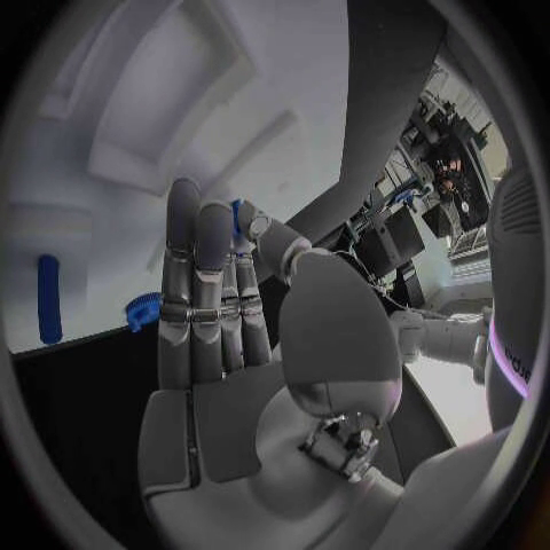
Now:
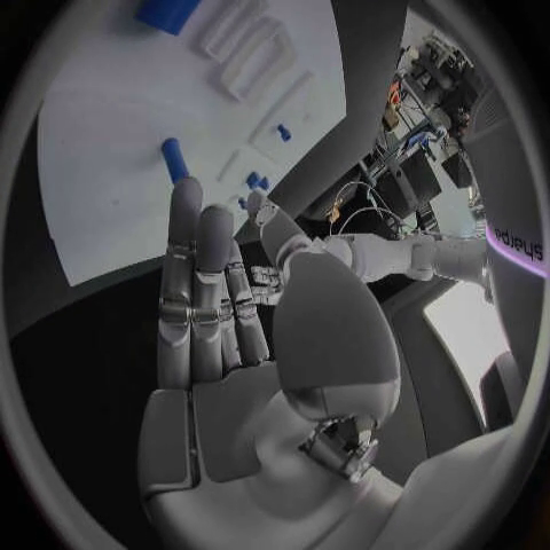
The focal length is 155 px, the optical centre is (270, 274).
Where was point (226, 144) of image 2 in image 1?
[146, 233]
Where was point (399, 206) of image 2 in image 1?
[381, 264]
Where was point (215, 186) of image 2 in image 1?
[149, 275]
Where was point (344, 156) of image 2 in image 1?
[330, 220]
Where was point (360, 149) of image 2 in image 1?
[349, 212]
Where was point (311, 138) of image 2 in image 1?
[290, 208]
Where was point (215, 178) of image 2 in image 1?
[145, 269]
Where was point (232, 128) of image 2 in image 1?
[148, 212]
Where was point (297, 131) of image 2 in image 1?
[269, 203]
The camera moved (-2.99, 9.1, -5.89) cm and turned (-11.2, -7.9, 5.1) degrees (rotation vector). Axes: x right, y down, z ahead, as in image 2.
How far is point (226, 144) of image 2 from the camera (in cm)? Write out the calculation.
In image 1: (146, 233)
Lens distortion: too large to triangulate
Depth ~ 16.0 cm
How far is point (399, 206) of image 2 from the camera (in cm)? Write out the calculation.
In image 1: (381, 264)
Lens distortion: too large to triangulate
Depth ~ 91.3 cm
